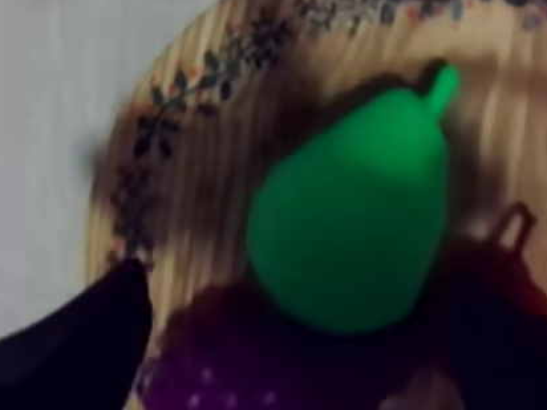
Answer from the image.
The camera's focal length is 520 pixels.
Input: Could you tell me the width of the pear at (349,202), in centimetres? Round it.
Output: I'd put it at 6 centimetres.
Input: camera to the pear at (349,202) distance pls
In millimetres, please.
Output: It's roughly 153 millimetres from the lens.
